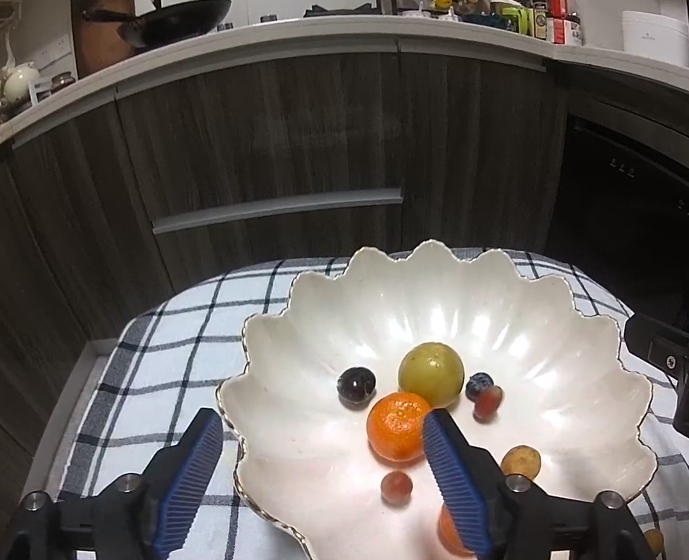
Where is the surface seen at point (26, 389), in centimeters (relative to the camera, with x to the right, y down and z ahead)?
(-78.3, 24.2, 56.9)

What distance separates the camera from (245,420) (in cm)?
18.4

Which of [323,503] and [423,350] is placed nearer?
[323,503]

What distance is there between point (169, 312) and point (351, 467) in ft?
0.850

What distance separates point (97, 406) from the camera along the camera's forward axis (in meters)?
0.235

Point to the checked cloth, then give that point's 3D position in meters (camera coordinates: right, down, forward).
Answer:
(189, 345), at (-0.147, 0.060, 0.306)

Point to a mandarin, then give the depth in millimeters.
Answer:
[398,425], 191 millimeters

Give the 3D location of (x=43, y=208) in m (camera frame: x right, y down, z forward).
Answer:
(-0.750, -0.214, 0.638)

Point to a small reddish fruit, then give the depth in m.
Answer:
(488,403), 0.217 m

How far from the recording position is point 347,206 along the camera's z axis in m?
0.771

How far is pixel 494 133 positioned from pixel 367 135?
291 millimetres

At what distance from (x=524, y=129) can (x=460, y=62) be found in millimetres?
219

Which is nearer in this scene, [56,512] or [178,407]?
[56,512]

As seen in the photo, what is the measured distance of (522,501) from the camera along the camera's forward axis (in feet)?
0.202

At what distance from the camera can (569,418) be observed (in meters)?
0.206

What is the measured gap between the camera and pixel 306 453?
20.4 cm

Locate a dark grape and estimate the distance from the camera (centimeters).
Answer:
(357, 385), 23.4 centimeters

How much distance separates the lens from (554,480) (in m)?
0.172

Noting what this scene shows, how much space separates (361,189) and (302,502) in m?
0.678

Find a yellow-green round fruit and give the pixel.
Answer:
(430,374)

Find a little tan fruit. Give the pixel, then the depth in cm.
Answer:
(521, 462), 17.3 cm

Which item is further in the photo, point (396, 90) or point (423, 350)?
point (396, 90)

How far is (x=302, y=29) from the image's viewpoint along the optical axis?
529 mm
